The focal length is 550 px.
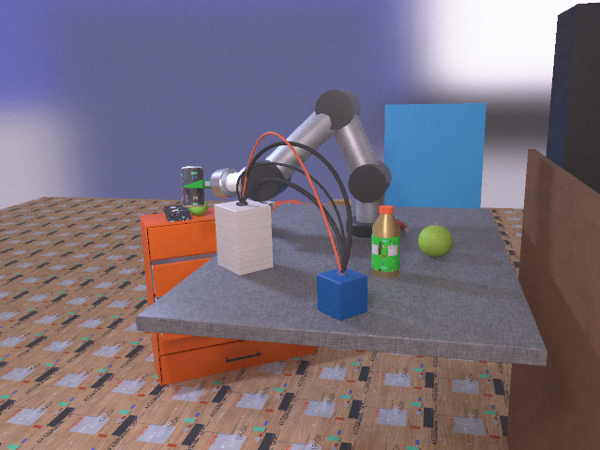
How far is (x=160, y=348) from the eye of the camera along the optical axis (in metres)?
2.365

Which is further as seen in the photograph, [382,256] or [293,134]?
[293,134]

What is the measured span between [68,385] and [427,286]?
1917 mm

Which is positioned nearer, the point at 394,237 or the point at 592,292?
the point at 592,292

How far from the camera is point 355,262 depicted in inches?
51.05

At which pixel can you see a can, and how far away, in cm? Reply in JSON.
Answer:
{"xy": [192, 193], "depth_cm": 165.7}

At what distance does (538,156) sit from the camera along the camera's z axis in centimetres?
158.2

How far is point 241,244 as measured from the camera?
1.214 metres

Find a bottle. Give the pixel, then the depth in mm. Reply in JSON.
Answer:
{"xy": [385, 245], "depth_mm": 1171}

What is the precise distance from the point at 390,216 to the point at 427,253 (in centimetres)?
19.3

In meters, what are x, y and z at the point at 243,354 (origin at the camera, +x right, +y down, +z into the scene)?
(-0.259, 0.593, 2.518)

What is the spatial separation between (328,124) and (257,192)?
26.4cm

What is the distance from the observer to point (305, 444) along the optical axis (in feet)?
6.535

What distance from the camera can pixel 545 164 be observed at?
1.466 m

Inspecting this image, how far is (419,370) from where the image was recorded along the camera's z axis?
8.147 ft

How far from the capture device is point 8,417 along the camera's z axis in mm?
2207

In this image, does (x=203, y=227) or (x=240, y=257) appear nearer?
(x=240, y=257)

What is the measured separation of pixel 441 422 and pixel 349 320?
52.76 inches

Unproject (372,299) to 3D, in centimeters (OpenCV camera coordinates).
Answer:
(14.1, 14.5, 107.4)
